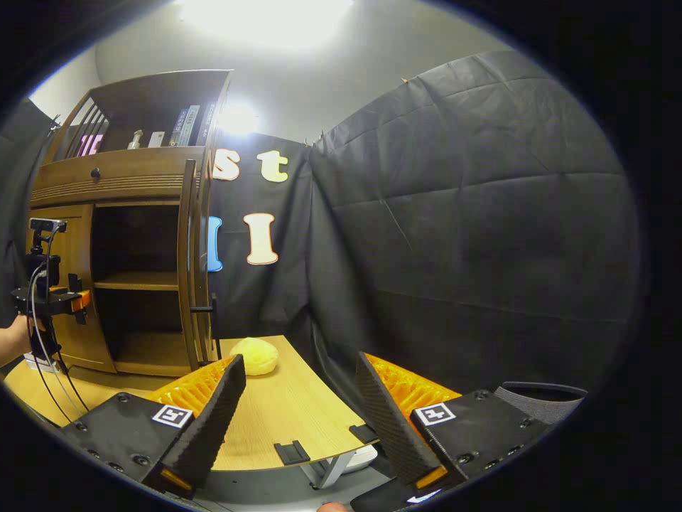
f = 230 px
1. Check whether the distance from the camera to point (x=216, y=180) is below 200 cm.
Yes.
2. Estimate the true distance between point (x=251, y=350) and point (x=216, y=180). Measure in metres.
About 0.98 m.
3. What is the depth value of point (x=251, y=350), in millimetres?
About 637 mm.
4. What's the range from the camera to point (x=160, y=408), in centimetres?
About 5 cm.
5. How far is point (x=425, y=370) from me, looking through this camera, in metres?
About 0.58 m.
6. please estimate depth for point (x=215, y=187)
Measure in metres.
About 1.03 m.
